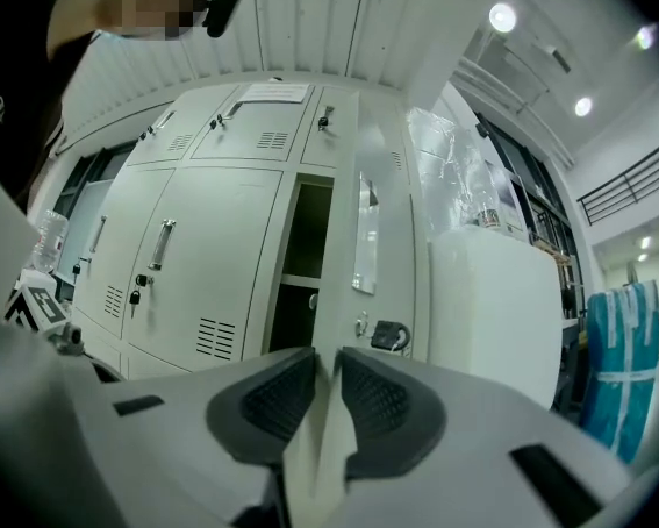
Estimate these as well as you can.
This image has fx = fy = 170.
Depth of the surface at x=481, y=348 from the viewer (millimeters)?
247 millimeters
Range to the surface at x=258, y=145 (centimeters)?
35.6 centimeters
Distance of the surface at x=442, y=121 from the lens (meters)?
0.573 meters
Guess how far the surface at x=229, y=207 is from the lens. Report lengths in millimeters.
309 millimeters
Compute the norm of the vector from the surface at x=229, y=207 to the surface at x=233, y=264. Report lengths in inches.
4.7 inches
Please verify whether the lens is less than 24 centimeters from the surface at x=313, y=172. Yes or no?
no
